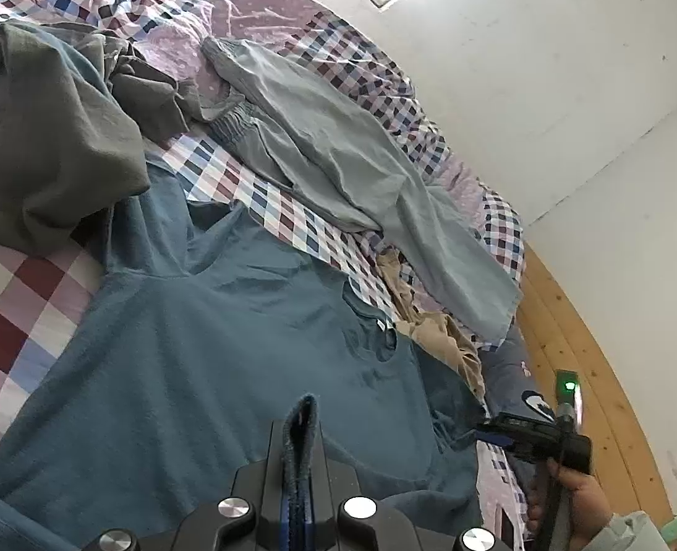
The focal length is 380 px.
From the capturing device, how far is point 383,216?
0.83m

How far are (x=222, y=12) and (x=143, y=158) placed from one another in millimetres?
668

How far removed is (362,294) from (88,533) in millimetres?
521

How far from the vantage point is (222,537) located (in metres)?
0.06

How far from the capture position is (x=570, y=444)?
0.33 meters

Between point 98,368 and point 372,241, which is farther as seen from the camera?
point 372,241

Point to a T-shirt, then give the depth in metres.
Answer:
[199,376], 0.213 metres

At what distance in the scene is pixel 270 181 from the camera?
603 millimetres

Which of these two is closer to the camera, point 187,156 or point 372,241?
point 187,156

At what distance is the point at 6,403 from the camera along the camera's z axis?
112mm

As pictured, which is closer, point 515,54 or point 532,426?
point 532,426

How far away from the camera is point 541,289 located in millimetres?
1404

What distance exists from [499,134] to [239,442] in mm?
1586

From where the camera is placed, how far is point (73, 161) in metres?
0.16

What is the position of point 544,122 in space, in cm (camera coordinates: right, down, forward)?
(90.0, -68.6, 139.0)

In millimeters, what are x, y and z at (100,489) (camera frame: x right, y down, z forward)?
(-106, 93, 126)

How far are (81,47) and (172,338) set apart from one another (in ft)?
1.04

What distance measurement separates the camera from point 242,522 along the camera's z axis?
0.07 m
